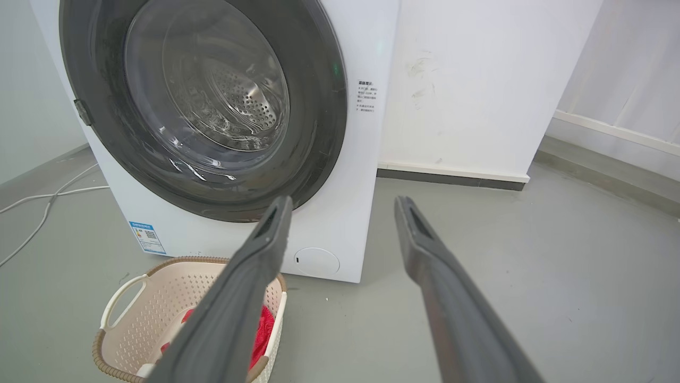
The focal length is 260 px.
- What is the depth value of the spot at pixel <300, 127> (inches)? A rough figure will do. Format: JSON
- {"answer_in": 17}
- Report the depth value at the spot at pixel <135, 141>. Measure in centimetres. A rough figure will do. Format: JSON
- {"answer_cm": 50}
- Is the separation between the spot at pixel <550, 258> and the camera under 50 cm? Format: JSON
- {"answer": false}
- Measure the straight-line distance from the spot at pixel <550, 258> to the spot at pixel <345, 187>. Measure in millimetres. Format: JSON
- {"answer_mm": 748}
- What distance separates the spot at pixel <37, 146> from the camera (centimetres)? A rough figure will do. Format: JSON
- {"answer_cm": 101}
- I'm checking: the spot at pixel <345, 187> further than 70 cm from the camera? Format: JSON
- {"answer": false}
